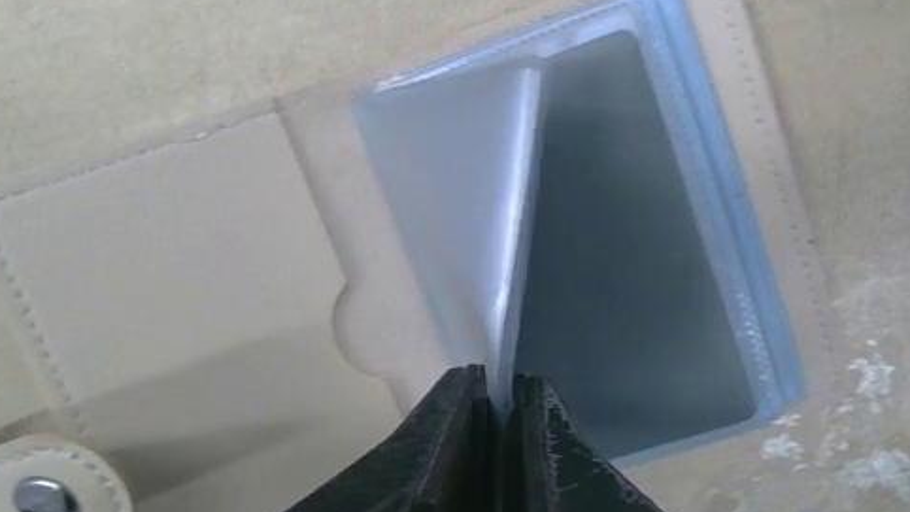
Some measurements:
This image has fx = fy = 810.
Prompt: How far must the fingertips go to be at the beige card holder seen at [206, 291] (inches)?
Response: My estimate: 3.2 inches.

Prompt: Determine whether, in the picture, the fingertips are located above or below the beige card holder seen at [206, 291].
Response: The fingertips appear below the beige card holder seen at [206, 291] in the picture.

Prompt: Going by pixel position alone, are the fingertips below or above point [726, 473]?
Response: In the image, the fingertips are above point [726, 473].

